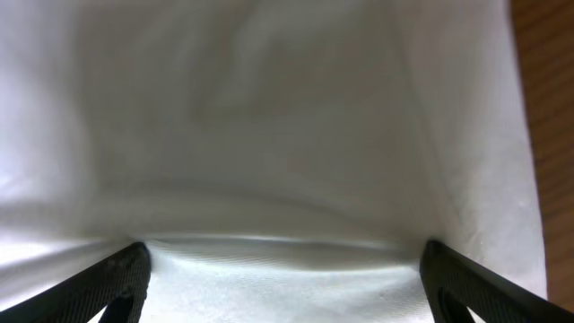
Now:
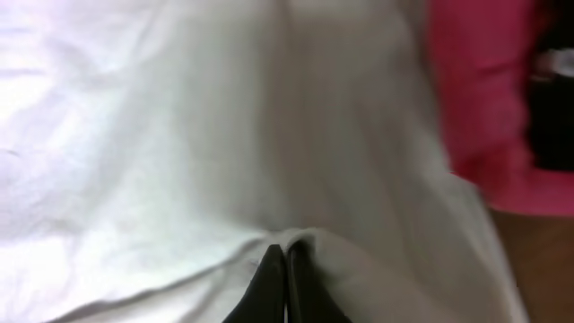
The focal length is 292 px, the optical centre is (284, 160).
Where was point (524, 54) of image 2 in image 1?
out of view
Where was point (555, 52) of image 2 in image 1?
out of view
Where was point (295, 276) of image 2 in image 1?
on the gripper
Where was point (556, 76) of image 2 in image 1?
out of view
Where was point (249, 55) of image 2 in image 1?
out of view
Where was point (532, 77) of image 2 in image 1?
out of view
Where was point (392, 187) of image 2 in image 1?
out of view
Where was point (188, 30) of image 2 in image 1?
out of view
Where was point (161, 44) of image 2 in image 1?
out of view
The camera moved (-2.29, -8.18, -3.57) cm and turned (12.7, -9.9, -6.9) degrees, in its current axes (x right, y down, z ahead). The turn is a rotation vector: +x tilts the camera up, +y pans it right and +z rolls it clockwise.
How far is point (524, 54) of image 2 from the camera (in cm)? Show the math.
In image 1: out of view, so can't triangulate
Depth by eye ~ 9.0 cm
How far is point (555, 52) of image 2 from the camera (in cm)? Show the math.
In image 1: out of view, so can't triangulate
Depth by eye ~ 8.3 cm
